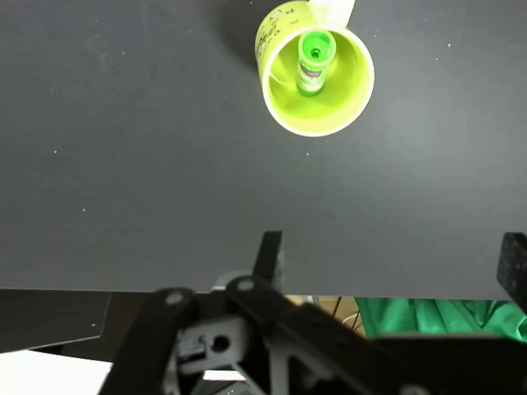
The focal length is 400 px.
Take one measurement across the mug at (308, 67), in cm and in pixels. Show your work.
Real size ≈ 8.3 cm
Opposite edges: (260, 78), (370, 55)
Size in the image = √((370 - 260)² + (78 - 55)²) = 112 px
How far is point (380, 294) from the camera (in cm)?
62.5
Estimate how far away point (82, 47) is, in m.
0.344
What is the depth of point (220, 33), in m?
0.359
